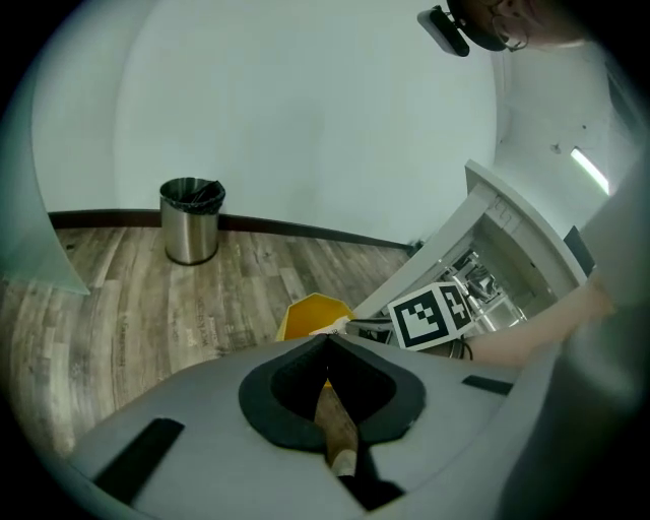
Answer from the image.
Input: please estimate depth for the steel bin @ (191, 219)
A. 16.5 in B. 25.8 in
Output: A
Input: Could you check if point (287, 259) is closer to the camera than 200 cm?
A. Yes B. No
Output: A
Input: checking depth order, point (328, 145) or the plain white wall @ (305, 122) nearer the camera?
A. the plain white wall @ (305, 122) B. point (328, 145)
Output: A
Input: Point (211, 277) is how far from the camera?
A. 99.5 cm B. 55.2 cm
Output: B
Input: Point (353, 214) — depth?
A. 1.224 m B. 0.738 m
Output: A
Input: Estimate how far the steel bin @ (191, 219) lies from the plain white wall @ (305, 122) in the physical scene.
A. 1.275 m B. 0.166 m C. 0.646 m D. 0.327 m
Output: C
